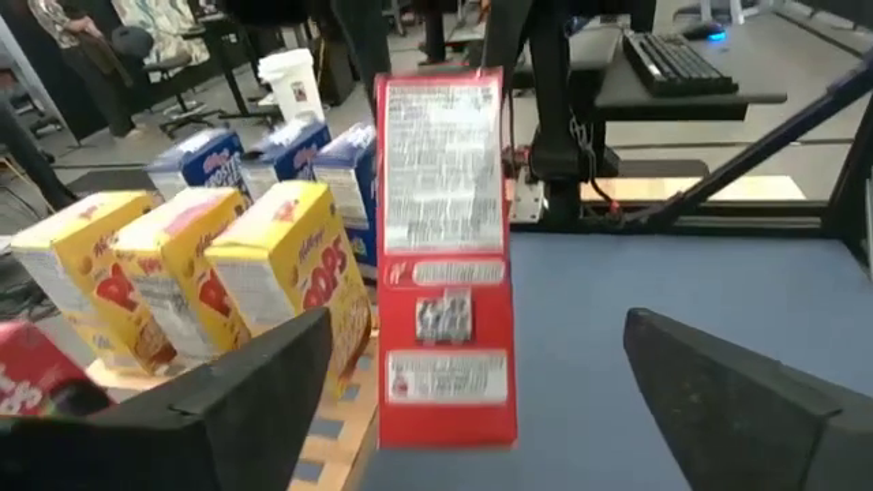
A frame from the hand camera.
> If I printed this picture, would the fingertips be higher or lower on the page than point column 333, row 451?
In the picture, the fingertips appear higher than point column 333, row 451.
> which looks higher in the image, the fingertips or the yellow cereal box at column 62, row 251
In the image, the yellow cereal box at column 62, row 251 appears higher than the fingertips.
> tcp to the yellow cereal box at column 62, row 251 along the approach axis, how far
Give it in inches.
6.0 in ahead.
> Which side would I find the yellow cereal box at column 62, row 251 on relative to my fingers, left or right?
Hmm, left.
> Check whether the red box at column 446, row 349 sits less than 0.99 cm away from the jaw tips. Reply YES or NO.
NO.
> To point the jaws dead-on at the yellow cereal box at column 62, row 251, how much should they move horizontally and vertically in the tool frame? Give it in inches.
It's 9.5 in to the left and 1.5 in down in the gripper's frame.
